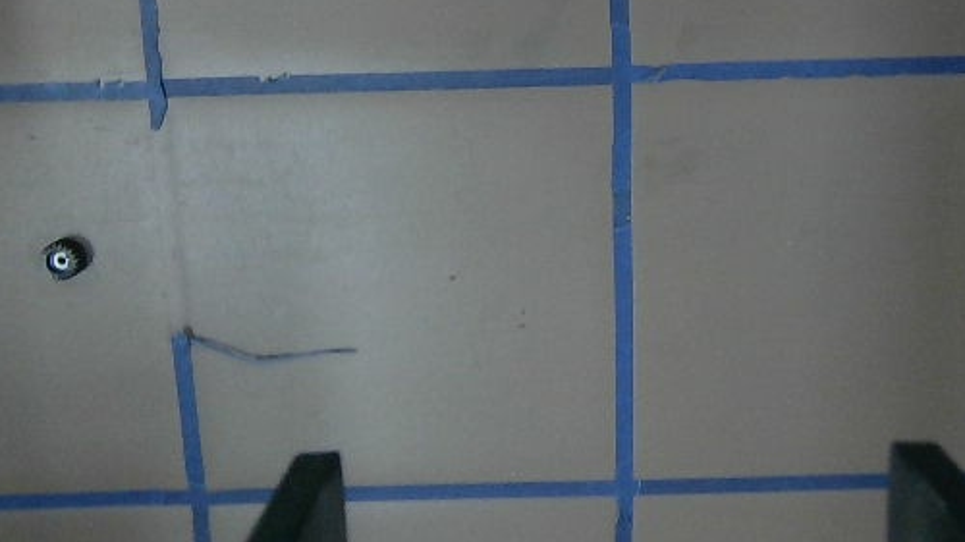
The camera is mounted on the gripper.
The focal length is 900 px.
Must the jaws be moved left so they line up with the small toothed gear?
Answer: Yes.
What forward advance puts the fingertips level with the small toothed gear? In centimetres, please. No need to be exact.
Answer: About 32 centimetres.
